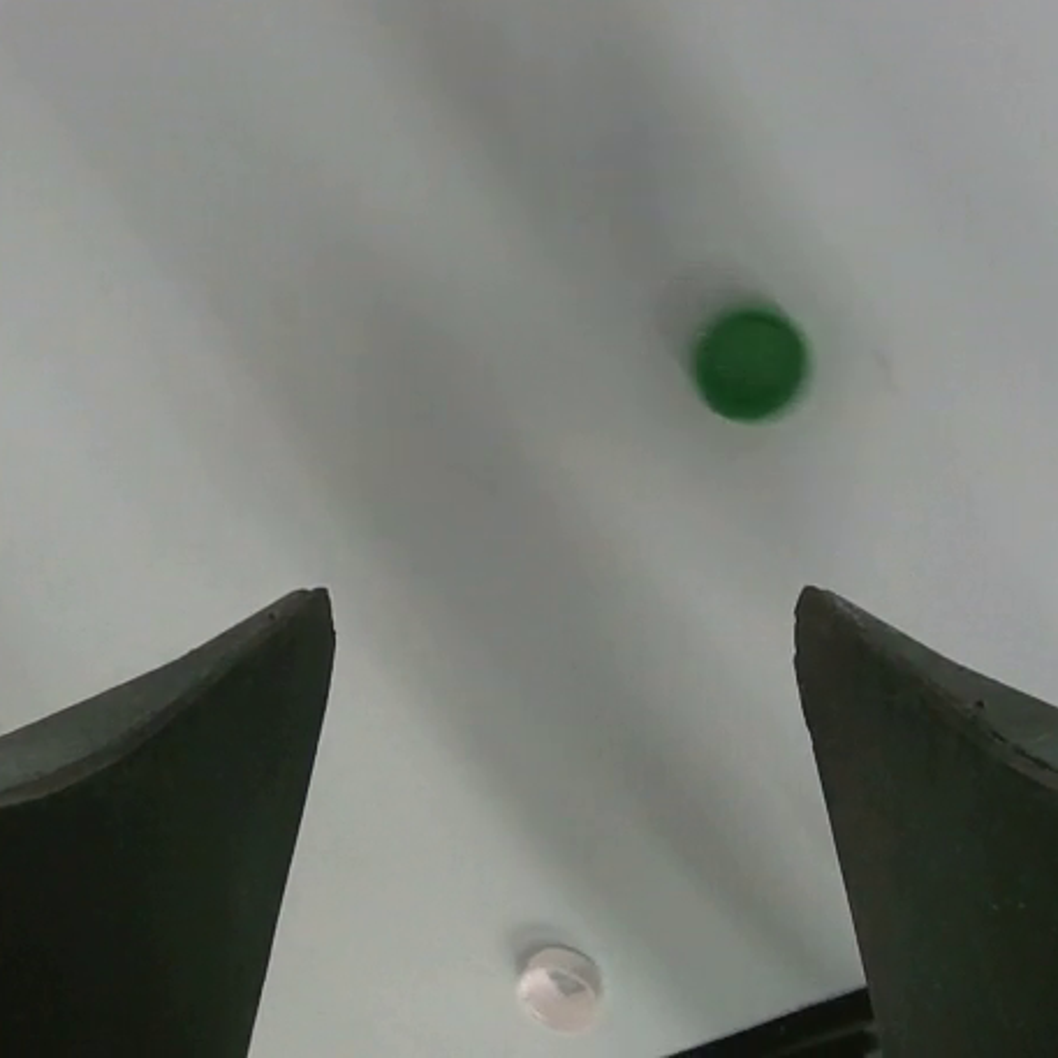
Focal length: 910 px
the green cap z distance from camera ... 24.5 cm
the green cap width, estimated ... 3.1 cm
